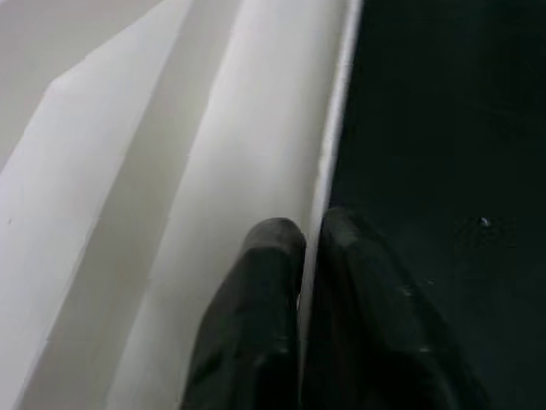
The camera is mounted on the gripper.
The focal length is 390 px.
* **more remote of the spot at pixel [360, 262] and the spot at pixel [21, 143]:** the spot at pixel [21, 143]
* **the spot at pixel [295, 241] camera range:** 87 millimetres
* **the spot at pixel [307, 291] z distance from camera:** 109 millimetres
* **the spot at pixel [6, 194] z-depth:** 191 millimetres
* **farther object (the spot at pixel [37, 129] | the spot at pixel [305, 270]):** the spot at pixel [37, 129]
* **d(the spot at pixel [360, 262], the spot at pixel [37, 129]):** 183 millimetres
